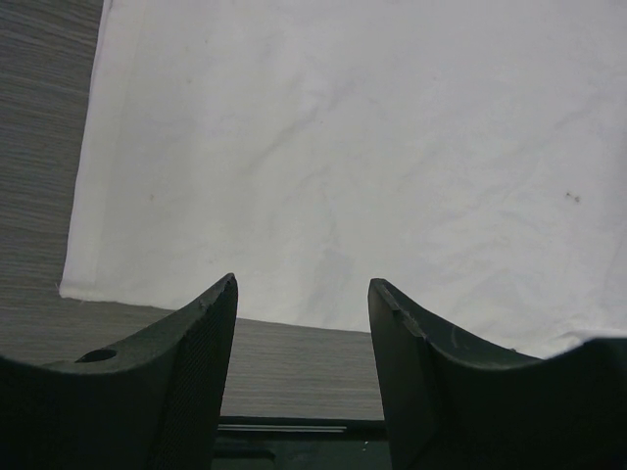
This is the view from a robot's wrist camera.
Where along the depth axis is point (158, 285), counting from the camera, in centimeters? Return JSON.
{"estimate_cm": 28.8}
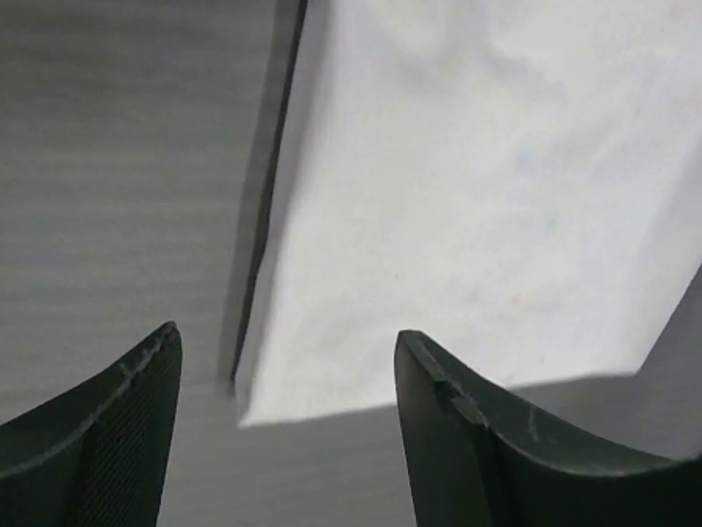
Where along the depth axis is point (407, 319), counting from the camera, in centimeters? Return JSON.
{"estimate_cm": 30.1}
